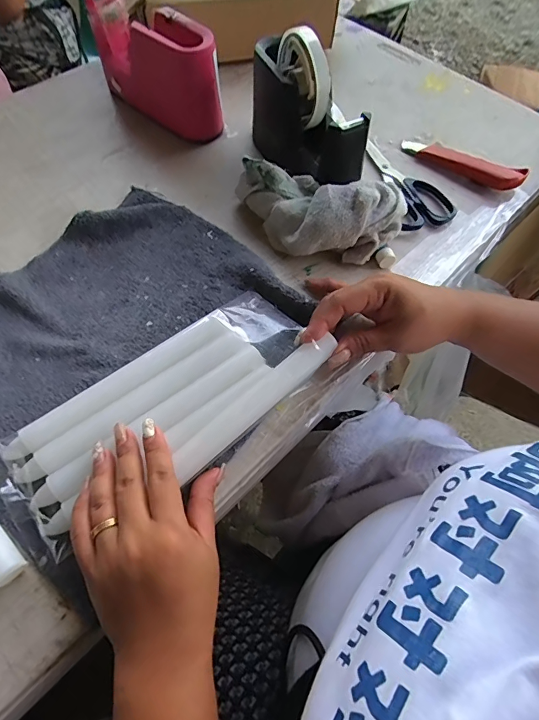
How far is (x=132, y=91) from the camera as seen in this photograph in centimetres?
51.2

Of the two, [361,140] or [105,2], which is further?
[105,2]

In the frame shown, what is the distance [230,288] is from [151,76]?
29.1cm

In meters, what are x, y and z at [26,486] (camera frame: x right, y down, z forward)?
(-0.175, 0.091, 0.293)

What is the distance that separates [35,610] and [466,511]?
11.10 inches

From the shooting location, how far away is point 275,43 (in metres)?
0.43

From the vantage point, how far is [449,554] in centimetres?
21.5

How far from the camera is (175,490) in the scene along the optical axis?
26.7 cm

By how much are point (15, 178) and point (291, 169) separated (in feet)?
1.05

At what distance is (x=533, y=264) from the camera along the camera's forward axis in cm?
52.4

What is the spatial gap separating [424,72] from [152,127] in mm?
402

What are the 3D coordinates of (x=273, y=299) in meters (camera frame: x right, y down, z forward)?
(0.004, -0.057, 0.382)

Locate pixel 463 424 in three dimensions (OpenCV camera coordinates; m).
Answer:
(0.545, 0.181, 1.142)

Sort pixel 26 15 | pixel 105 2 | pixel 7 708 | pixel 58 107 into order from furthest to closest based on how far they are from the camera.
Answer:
pixel 26 15, pixel 58 107, pixel 105 2, pixel 7 708

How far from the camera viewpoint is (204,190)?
0.47m

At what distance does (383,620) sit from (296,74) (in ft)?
1.52

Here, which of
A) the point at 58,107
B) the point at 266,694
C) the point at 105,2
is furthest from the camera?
the point at 58,107

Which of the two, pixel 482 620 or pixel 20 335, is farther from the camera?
pixel 20 335

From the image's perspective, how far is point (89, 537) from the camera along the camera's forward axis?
253 mm

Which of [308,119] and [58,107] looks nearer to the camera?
[308,119]

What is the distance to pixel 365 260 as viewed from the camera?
410 millimetres

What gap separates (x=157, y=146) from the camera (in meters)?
0.52

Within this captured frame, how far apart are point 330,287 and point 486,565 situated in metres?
0.26
